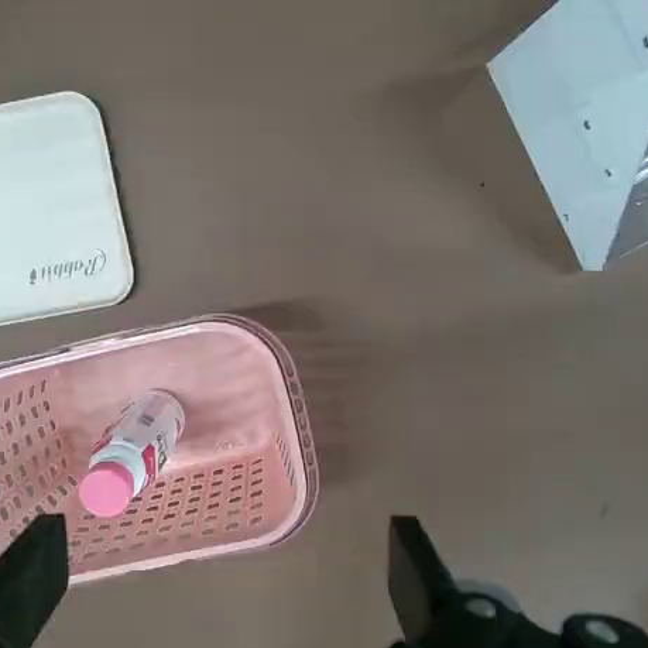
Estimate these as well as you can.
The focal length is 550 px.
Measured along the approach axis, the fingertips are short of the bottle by 27 cm.
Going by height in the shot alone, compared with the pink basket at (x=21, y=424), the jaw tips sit lower.
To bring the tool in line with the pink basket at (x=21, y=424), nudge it left.
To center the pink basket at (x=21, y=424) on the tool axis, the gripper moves 23 cm left and 7 cm down.
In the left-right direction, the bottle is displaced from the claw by 10 cm left.
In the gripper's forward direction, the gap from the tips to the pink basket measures 37 cm.
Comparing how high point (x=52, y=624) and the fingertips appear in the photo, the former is lower.
